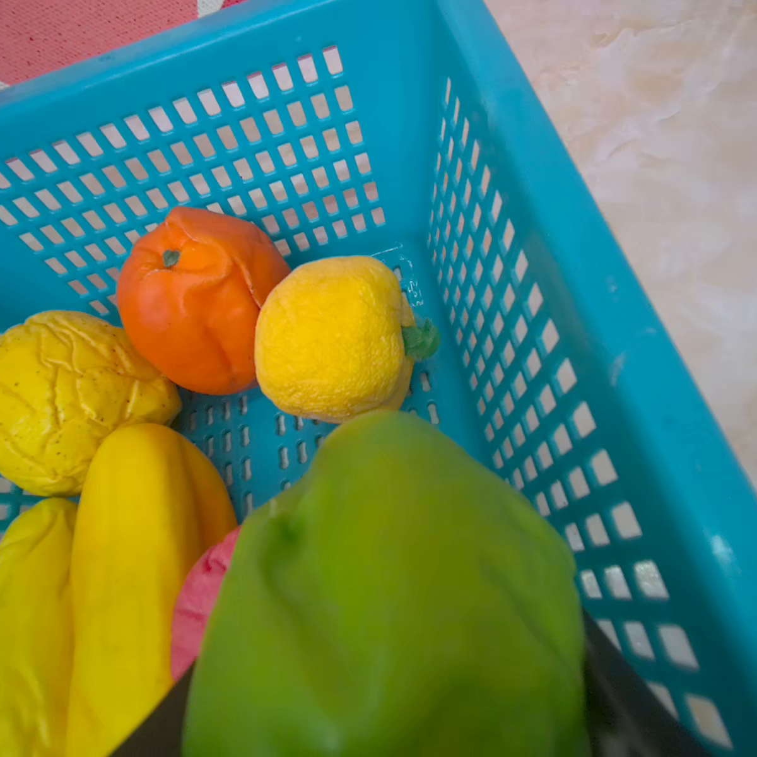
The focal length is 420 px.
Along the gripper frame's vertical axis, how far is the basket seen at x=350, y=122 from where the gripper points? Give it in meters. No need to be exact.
0.09 m up
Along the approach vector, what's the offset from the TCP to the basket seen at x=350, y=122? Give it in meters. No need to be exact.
0.15 m
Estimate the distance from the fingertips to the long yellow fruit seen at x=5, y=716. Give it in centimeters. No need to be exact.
14 cm
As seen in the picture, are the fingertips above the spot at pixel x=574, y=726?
yes
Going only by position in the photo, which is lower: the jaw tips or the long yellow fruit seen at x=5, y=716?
the long yellow fruit seen at x=5, y=716
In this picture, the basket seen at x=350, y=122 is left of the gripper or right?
left
